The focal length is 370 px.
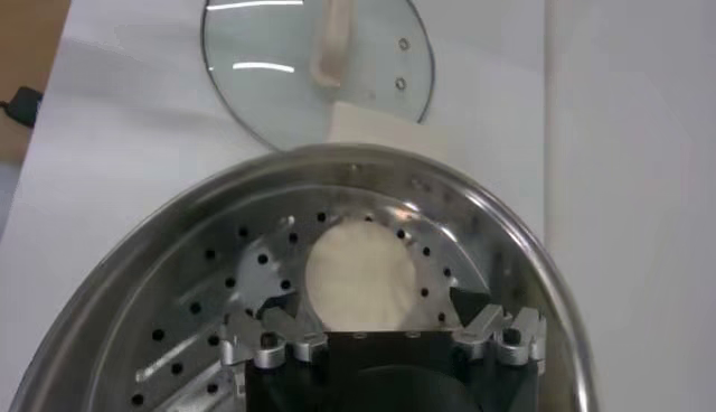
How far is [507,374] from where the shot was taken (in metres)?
0.14

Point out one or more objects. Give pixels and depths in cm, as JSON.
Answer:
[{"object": "bun", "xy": [357, 272], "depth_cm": 23.0}]

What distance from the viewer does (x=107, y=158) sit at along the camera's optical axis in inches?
14.25

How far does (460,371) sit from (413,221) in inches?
5.77

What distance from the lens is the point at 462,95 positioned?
0.50 metres

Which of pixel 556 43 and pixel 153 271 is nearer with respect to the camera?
pixel 153 271

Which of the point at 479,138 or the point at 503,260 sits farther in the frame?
the point at 479,138

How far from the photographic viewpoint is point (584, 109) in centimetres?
49.5

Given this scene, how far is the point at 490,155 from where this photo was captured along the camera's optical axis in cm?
49.6

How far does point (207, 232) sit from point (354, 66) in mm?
307

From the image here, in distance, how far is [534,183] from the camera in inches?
20.13

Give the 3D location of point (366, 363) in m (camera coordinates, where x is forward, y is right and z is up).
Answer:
(0.145, 0.002, -0.059)

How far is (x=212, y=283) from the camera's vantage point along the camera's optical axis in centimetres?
23.3

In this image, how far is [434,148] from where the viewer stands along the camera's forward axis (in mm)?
240

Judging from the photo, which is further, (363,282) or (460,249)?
(460,249)

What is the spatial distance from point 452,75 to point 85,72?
426 mm

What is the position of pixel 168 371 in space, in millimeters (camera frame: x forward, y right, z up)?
(216, -114, -93)

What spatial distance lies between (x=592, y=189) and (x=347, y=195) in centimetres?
36.2
